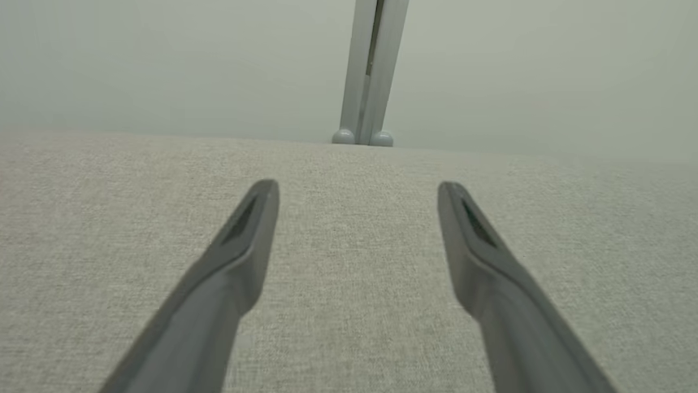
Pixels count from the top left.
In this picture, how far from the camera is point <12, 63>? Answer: The range from the camera to point <12, 63> is 532 mm.
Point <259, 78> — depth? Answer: Measured from the camera, point <259, 78> is 606 mm away.
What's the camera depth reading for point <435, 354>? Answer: The scene depth at point <435, 354> is 189 mm.
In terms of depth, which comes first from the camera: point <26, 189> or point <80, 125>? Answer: In the depth comparison of point <26, 189> and point <80, 125>, the closer one is point <26, 189>.
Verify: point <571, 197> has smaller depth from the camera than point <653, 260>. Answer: no
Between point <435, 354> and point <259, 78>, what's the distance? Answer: Taking depth into account, point <435, 354> and point <259, 78> are 522 mm apart.
